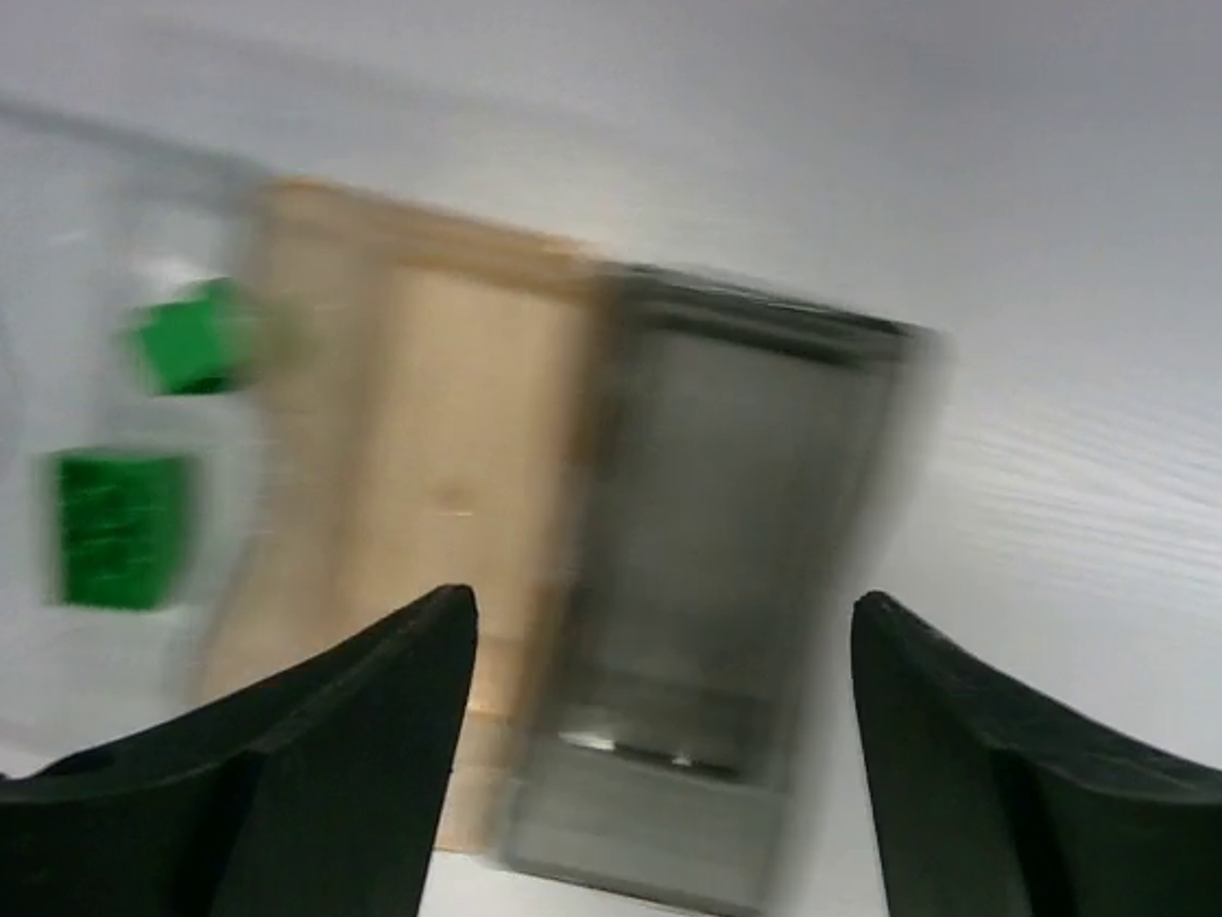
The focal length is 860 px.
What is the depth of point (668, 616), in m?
0.276
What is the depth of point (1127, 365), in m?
0.260
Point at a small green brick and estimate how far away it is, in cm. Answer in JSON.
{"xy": [123, 501], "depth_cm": 25.6}
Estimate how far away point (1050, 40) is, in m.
0.245
